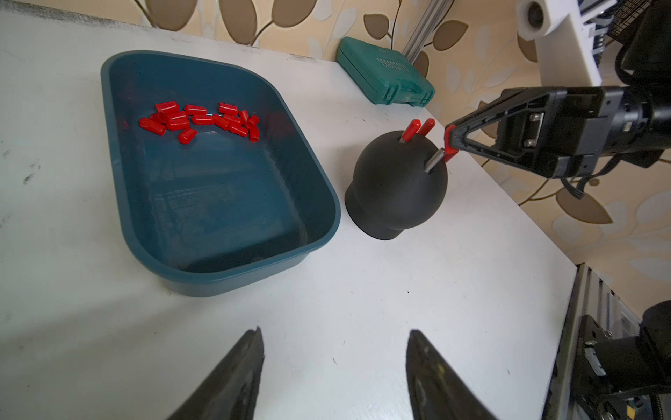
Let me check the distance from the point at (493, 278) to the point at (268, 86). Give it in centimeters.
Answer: It's about 43.4 cm.
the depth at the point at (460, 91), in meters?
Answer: That's 0.698 m.
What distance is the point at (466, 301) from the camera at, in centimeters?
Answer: It's 32.4 cm away.
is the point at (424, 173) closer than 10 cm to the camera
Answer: No.
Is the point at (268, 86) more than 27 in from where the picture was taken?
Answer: No.
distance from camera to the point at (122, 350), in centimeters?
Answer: Looks like 16.0 cm.
